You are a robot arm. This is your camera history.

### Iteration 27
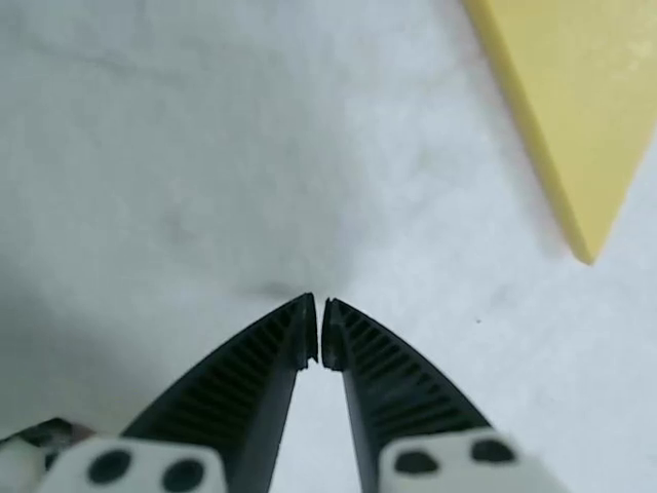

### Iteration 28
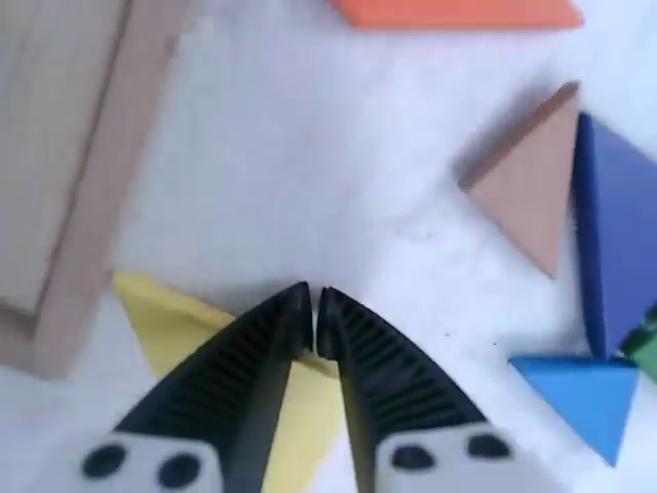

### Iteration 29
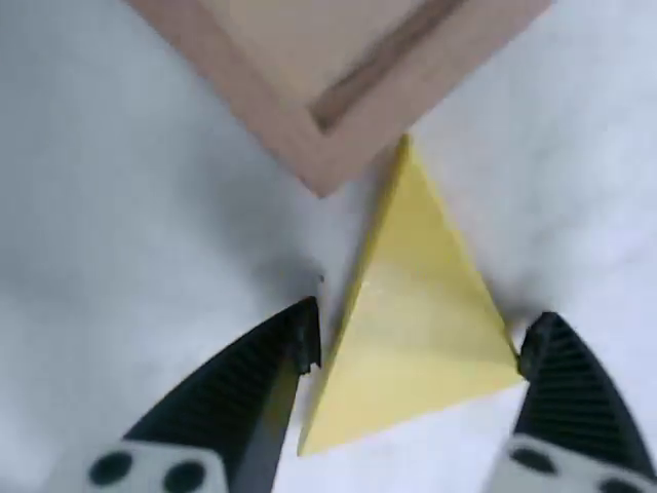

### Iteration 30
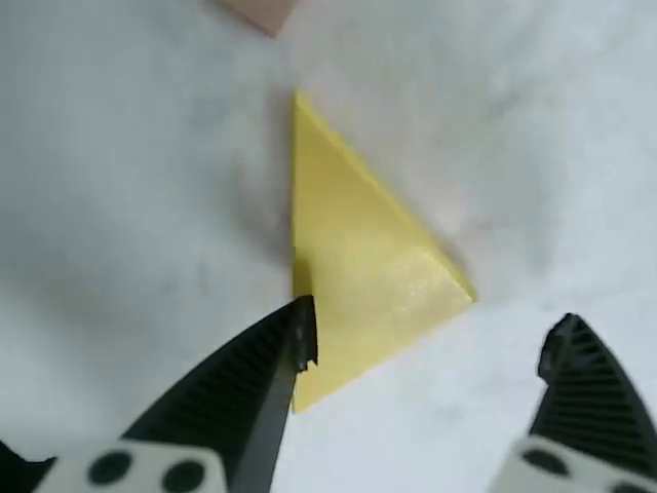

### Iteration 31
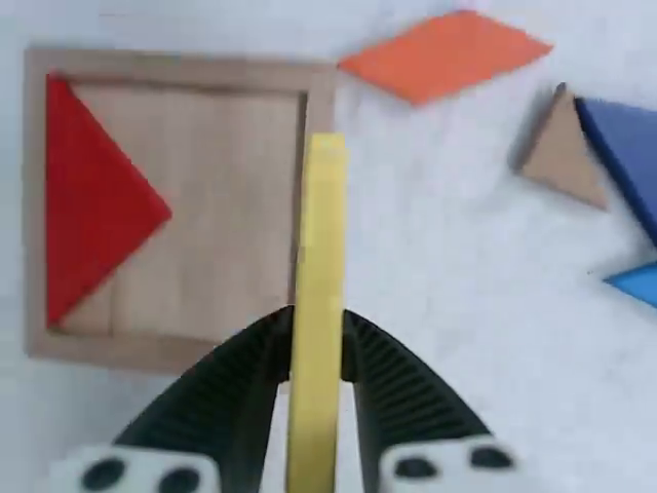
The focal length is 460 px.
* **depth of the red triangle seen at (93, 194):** 7.0 inches
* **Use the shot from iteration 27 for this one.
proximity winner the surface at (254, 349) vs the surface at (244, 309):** the surface at (254, 349)
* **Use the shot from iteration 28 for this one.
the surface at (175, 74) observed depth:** 3.9 inches
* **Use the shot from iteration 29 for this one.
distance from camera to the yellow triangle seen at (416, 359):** 4.7 inches
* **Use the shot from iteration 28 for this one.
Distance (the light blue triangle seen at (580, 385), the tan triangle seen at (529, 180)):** 2.2 inches
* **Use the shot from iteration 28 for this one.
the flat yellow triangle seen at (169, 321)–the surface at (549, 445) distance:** 4.4 inches
